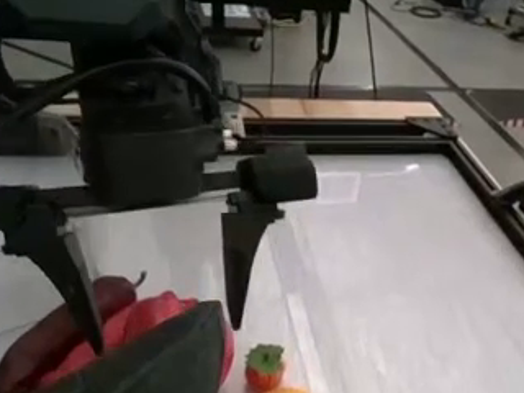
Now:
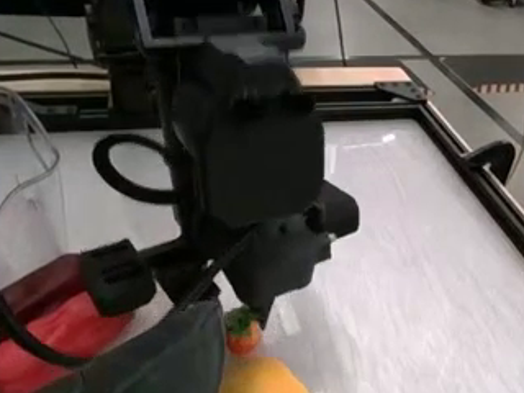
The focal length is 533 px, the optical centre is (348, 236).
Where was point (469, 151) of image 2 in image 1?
[499, 189]
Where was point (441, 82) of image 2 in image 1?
[467, 115]
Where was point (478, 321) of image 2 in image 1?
[507, 362]
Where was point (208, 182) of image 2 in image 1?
moved
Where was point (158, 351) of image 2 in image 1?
on the gripper
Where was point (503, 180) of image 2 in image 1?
out of view
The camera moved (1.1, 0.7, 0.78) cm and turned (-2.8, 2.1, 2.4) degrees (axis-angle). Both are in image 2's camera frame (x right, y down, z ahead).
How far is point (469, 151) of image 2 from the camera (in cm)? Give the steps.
Same point in image 1: (499, 189)
Lens distortion: small
With the camera's turn undone = (499, 189) rotated by (2.8, -2.1, -2.4) degrees = (476, 157)
Disparity in x = 476 - 469 = 7 px, too small to triangulate
Depth: about 64.9 cm
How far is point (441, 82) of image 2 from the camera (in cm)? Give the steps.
Same point in image 1: (467, 115)
Lens distortion: small
With the camera's turn undone = (467, 115) rotated by (2.8, -2.1, -2.4) degrees = (442, 84)
Disparity in y = 84 - 82 = 2 px, too small to triangulate
Depth: about 304.2 cm
